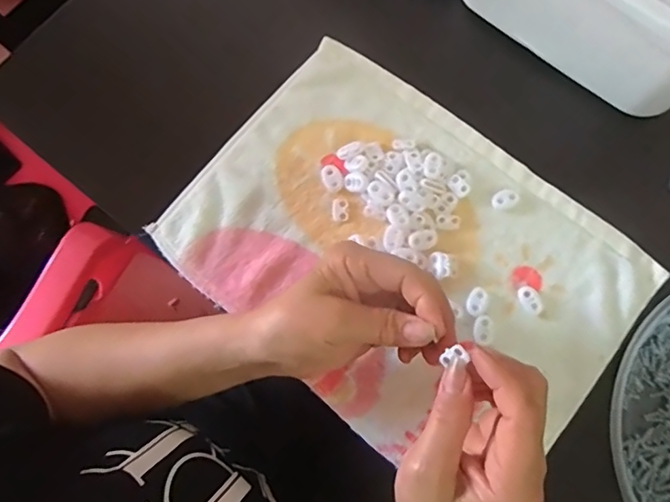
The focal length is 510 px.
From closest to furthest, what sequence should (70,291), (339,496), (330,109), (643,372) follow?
(643,372), (330,109), (339,496), (70,291)

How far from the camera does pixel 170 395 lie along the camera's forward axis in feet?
1.191

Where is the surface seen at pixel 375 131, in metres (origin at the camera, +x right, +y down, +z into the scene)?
(0.034, -0.098, 0.417)

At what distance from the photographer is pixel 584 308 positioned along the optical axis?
0.368m

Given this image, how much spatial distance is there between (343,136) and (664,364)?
30.2 centimetres

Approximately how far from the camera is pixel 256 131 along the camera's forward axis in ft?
1.392

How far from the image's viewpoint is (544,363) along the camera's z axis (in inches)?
14.22

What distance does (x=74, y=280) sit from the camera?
2.299 feet

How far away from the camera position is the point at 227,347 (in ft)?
1.058

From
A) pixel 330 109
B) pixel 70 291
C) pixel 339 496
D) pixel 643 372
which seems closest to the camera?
pixel 643 372

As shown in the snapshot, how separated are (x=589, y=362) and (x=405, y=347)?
15.7 cm

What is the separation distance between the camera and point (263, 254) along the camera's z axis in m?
0.398

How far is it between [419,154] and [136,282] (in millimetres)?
635

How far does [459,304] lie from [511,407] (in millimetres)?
132

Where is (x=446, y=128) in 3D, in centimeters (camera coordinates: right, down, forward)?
(9.2, -10.1, 41.3)

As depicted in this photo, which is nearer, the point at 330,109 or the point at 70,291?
the point at 330,109

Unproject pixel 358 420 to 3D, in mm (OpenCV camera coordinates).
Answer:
(17, 122, 365)

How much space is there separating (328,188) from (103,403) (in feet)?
0.720

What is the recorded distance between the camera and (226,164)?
41.9 centimetres

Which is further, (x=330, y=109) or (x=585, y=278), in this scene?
(x=330, y=109)

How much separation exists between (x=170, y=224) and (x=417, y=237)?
0.194 metres

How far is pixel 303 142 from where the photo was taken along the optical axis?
1.373 ft
